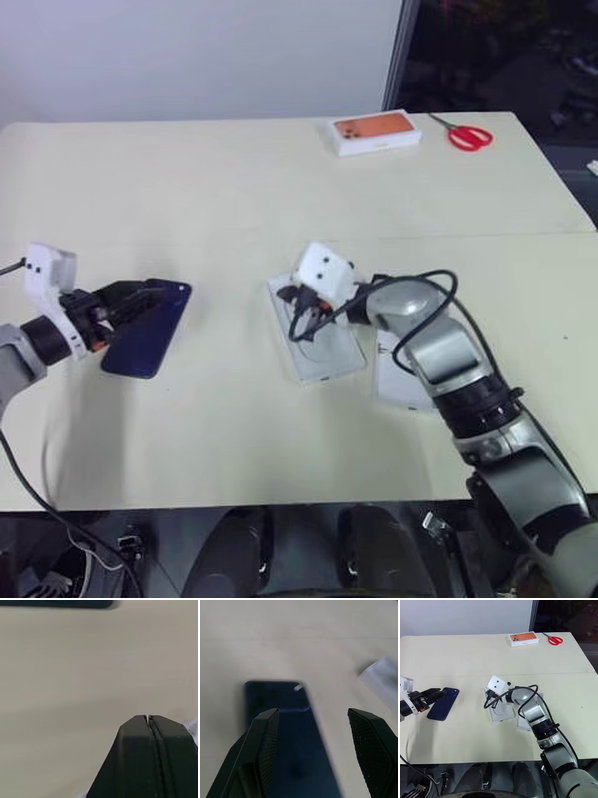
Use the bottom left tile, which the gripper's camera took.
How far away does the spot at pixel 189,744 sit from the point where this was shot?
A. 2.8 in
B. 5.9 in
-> A
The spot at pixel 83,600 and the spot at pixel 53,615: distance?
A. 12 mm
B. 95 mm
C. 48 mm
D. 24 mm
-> D
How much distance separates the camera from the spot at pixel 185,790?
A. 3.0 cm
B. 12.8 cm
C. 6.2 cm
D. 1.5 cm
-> C
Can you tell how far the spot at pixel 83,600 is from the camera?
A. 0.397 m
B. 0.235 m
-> B
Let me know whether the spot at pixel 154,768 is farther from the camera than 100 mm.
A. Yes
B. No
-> B
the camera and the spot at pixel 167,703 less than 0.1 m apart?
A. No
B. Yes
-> A
